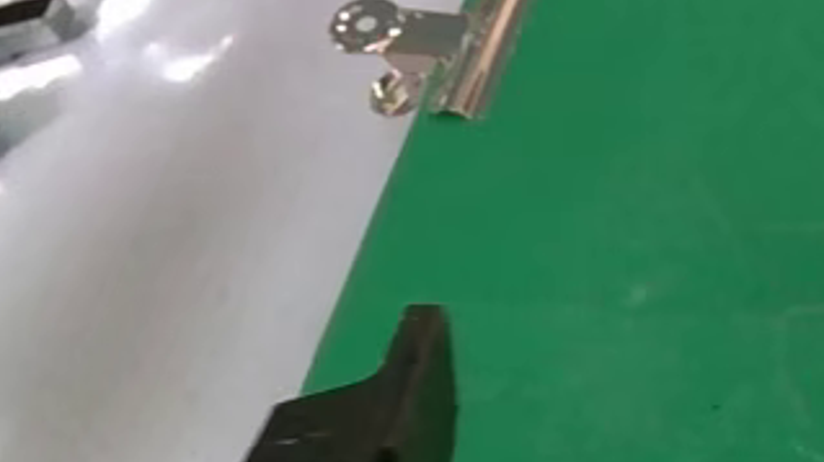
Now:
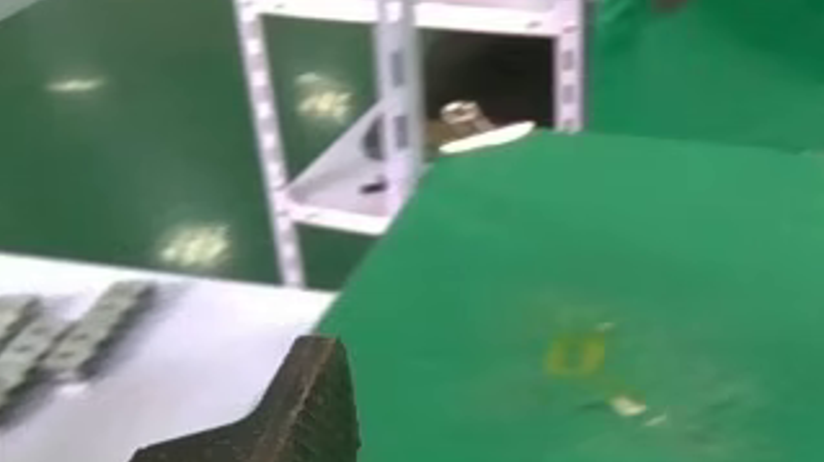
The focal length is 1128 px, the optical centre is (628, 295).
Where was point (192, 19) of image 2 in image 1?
out of view
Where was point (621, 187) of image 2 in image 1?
out of view
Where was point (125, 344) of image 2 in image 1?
out of view
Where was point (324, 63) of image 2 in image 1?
out of view
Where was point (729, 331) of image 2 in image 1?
out of view
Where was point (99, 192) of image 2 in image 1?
out of view
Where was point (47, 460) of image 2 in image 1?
out of view
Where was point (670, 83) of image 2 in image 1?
out of view
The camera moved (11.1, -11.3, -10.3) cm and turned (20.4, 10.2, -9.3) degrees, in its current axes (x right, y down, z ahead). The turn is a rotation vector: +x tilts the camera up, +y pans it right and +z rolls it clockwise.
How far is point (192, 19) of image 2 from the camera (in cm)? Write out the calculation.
Same point in image 1: out of view, so can't triangulate
Depth by eye ~ 335.2 cm
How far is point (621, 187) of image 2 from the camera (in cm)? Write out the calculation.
Same point in image 1: out of view, so can't triangulate
Depth by eye ~ 83.4 cm
